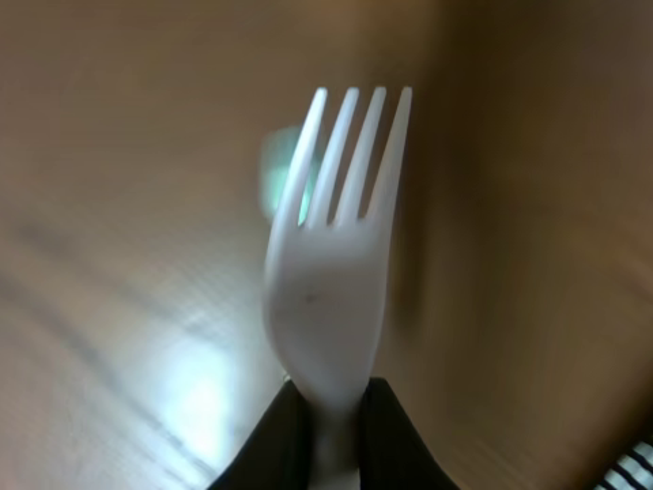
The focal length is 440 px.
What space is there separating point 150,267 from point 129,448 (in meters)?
0.115

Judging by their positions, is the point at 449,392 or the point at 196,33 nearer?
the point at 196,33

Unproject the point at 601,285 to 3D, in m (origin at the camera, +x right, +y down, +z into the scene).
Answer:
(0.170, 0.025, 0.272)

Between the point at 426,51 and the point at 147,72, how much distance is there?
16.1cm

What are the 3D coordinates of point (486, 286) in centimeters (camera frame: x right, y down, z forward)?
(9.7, 2.5, 26.9)

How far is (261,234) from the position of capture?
262mm

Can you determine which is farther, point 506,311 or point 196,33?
point 506,311

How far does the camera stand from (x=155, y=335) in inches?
10.45

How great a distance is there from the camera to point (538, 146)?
26.2 cm

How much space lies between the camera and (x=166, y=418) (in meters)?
0.270

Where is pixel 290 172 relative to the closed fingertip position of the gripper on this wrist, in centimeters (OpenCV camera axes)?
(-2.0, -7.6, 16.2)

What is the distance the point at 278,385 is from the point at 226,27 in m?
0.212

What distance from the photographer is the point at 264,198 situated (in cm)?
26.0

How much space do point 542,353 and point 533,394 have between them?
0.027 m

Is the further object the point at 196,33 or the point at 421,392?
the point at 421,392

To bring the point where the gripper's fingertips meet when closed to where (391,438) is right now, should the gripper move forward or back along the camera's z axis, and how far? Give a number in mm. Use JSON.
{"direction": "back", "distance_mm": 29}

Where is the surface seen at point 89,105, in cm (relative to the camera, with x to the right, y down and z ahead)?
(-13.7, -8.0, 25.2)

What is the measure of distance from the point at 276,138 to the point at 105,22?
0.116 meters

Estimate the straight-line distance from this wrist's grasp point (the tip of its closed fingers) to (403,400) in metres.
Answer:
0.196

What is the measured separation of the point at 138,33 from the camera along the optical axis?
0.249m

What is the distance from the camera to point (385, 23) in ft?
0.831

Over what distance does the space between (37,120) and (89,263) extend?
87 mm

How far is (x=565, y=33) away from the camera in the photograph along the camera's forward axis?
10.12 inches

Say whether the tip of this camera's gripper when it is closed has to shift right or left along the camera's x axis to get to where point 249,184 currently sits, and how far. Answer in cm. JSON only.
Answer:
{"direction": "left", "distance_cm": 4.4}

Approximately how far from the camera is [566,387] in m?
0.277
